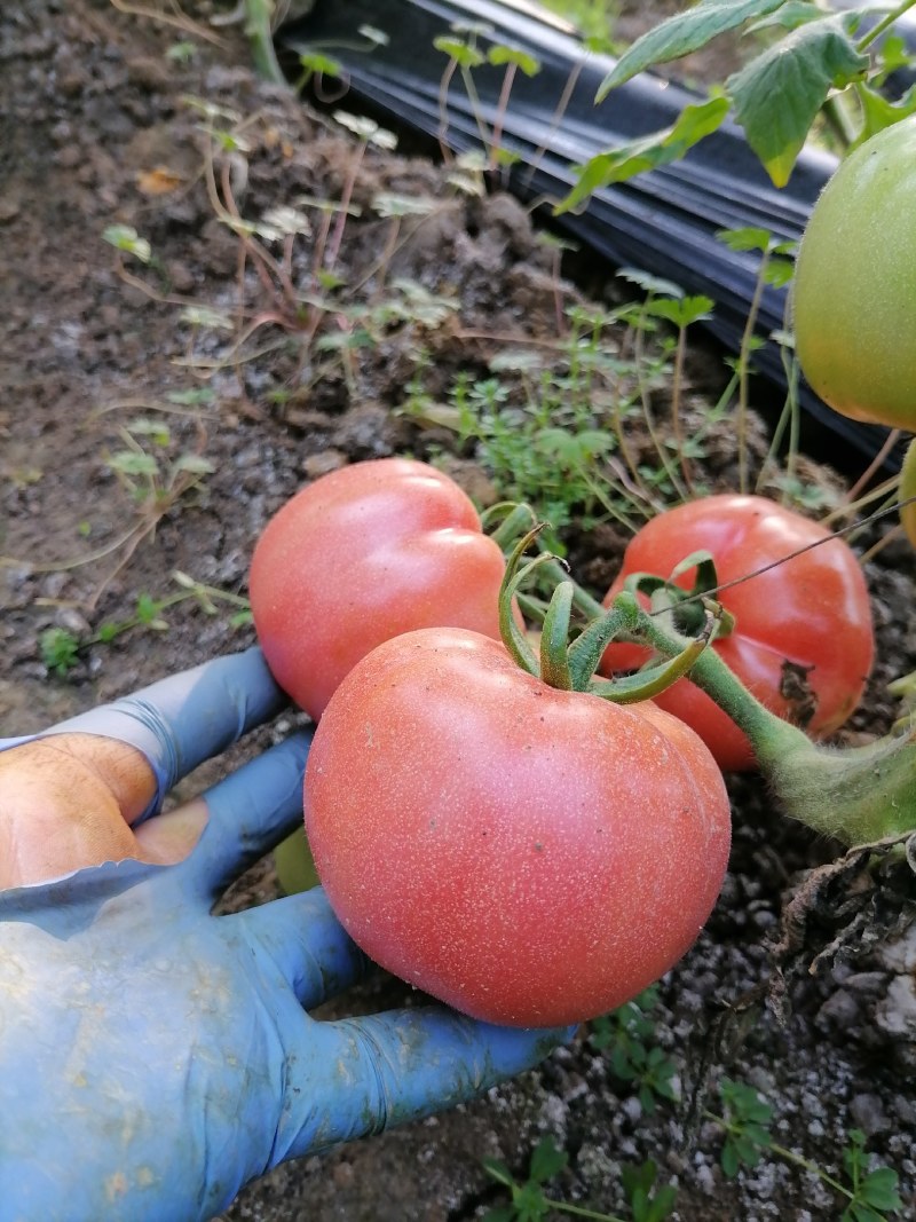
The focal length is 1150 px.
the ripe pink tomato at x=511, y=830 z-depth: 207 mm
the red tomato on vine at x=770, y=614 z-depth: 285 mm
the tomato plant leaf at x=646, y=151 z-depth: 291 mm
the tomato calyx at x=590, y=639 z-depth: 227 mm
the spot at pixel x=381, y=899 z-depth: 215 mm
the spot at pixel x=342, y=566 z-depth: 270 mm
